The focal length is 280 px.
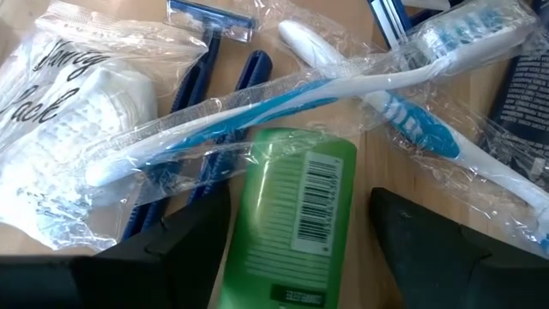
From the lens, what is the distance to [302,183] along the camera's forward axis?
84mm

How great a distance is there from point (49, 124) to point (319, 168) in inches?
3.62

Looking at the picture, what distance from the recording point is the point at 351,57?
109 mm

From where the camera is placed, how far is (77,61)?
0.10m

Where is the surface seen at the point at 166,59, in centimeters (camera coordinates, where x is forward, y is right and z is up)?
(11.8, -4.7, 4.1)

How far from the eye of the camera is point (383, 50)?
11.6 centimetres

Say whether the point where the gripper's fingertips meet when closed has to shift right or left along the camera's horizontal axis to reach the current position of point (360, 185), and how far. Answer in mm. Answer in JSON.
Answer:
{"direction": "right", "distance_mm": 22}

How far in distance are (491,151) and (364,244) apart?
0.187ft

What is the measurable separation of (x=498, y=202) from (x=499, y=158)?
17mm

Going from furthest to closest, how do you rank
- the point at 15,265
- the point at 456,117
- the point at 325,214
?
the point at 456,117
the point at 325,214
the point at 15,265

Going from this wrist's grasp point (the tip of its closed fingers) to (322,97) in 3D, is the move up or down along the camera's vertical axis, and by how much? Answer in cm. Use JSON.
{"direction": "up", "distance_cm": 3.9}

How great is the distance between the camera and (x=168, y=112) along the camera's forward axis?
0.11 m

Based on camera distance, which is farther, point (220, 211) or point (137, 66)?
point (137, 66)

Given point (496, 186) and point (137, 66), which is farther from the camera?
point (137, 66)

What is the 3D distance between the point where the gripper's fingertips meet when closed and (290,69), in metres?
0.06

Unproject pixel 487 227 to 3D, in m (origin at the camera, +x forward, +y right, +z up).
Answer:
(0.093, 0.072, -0.024)

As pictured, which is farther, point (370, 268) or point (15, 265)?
point (370, 268)

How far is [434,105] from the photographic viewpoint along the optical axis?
0.11 metres

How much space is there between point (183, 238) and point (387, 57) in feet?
0.29

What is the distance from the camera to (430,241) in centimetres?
7.2

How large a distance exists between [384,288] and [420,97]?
7.1cm

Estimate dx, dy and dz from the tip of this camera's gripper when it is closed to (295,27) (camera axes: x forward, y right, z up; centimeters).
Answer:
(0.7, -0.2, 7.4)

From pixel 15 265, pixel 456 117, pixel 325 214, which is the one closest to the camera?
pixel 15 265

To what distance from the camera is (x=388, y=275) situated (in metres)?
0.10

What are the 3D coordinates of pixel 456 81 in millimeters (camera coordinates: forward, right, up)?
(107, 70, 29)

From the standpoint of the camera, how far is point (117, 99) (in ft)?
0.31

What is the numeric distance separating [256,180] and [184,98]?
0.05 metres
